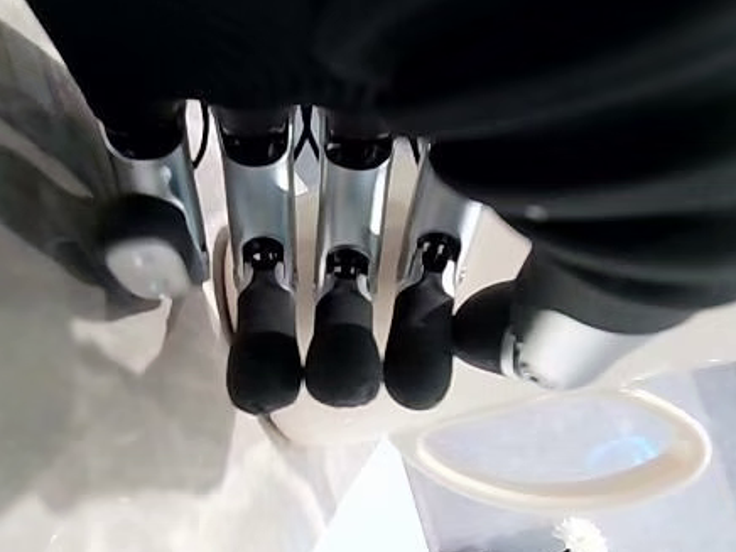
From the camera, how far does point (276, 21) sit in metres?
0.06

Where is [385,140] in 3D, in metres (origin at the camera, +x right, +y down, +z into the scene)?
(0.003, -0.028, 0.117)

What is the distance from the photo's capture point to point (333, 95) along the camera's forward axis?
7.5 centimetres

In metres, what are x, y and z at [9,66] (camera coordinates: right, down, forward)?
(-0.081, -0.047, 0.118)

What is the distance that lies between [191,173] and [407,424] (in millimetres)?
112

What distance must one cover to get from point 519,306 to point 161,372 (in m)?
0.09

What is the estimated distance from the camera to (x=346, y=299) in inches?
4.98

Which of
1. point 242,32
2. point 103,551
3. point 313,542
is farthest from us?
point 313,542

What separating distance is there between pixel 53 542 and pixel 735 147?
115 mm

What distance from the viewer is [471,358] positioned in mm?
119

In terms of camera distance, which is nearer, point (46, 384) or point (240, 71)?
point (240, 71)

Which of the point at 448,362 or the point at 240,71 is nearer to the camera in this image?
the point at 240,71

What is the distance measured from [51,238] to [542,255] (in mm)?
100

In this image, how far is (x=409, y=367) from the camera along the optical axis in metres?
0.12

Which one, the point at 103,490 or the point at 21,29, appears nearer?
the point at 103,490

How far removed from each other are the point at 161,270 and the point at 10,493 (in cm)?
5.0

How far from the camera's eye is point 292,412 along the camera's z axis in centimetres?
17.8

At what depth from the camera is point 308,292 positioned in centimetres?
14.9

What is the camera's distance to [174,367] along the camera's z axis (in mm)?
139

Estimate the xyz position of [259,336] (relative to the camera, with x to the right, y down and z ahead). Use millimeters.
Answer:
(-25, 14, 116)

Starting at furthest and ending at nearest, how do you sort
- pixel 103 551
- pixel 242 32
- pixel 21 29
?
pixel 21 29 > pixel 103 551 > pixel 242 32

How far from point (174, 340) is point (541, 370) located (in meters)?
0.10

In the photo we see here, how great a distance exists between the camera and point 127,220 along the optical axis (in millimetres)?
101
